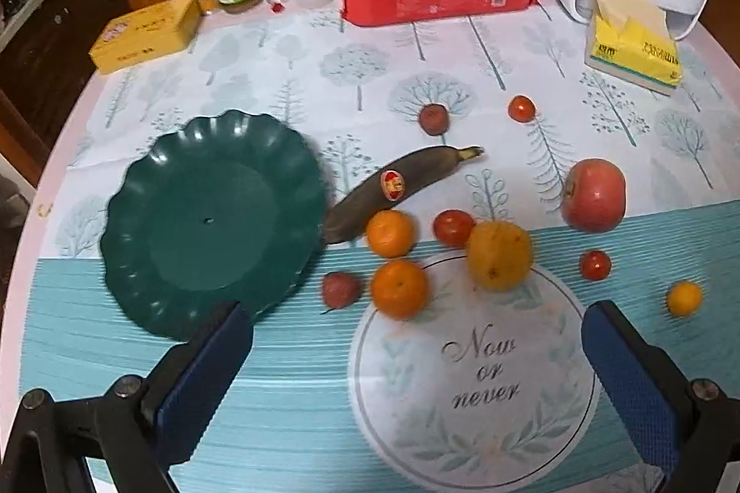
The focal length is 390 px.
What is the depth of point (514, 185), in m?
0.372
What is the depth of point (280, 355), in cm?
28.1
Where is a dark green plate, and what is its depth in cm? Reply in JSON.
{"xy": [211, 216], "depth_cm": 34.0}
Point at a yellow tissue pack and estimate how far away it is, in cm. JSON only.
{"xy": [636, 47], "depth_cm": 42.6}
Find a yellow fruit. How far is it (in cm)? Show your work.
Pixel: (500, 256)
Edge pixels: (499, 219), (499, 291)
Span in pixels = 291 - 219 = 72 px
Real span ≈ 5.5 cm
Distance from the camera = focal length * real span / span in pixels = 390 * 5.5 / 72 = 29.8 cm
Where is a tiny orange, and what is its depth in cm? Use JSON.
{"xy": [684, 297], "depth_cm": 28.2}
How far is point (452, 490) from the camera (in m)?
0.227
